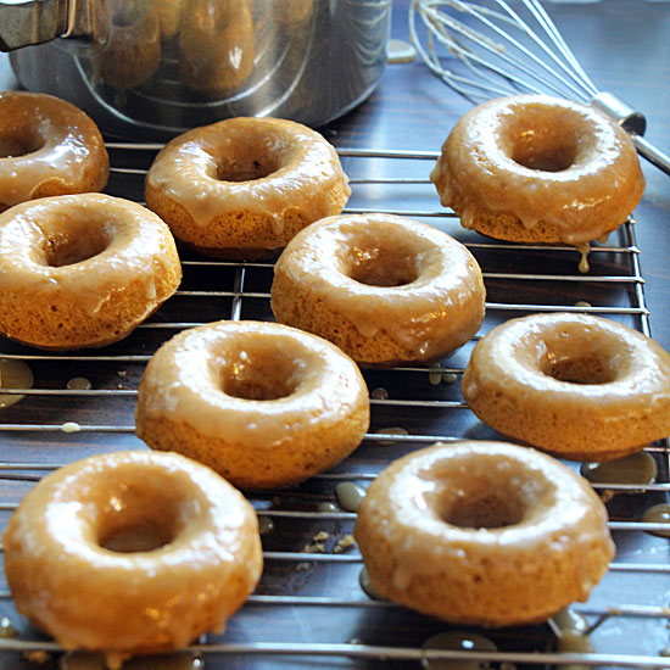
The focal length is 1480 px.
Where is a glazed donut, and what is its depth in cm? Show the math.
Pixel: (483, 534)
Edge pixels: (356, 524), (612, 543)
Size in the image = √((612 − 356)² + (543 − 524)²) = 257 px
Actual size ≈ 8.0 cm
Distance from the camera = focal length × actual size ÷ size in the image = 1480 × 8.0 ÷ 257 = 46.1 cm
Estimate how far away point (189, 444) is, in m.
0.501
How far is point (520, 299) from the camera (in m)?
0.618
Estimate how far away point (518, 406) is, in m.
0.521
